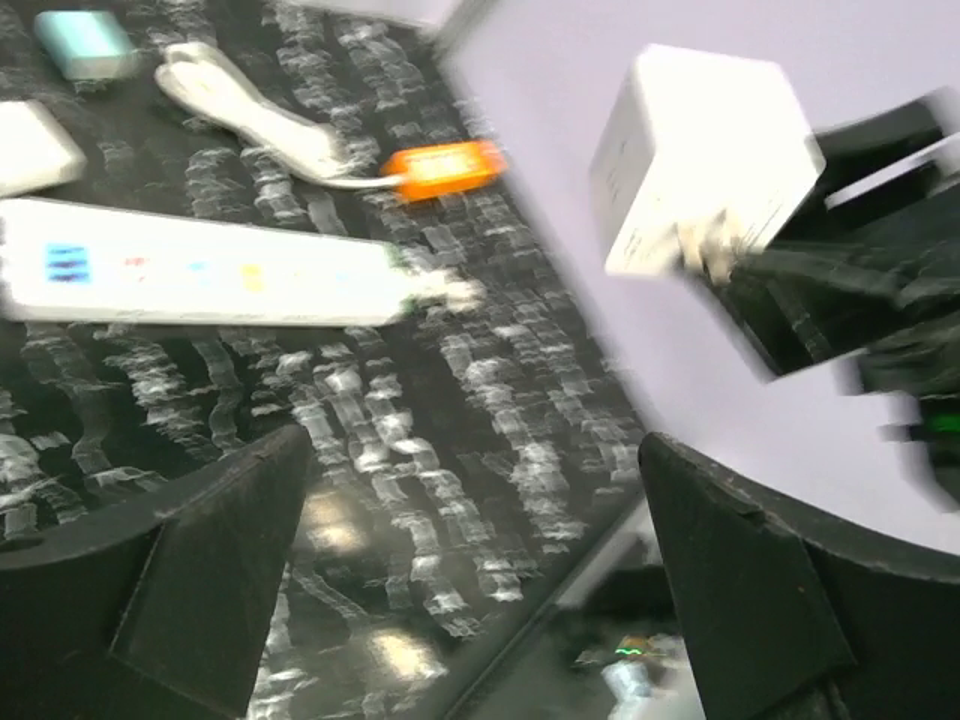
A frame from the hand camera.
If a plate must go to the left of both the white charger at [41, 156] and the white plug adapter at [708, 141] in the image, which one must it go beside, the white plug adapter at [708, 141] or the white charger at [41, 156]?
the white charger
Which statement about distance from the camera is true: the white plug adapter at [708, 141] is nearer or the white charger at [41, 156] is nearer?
the white plug adapter is nearer
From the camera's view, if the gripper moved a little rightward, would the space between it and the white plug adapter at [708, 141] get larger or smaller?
smaller
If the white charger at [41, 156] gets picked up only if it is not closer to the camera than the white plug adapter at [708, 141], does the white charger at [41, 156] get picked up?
yes
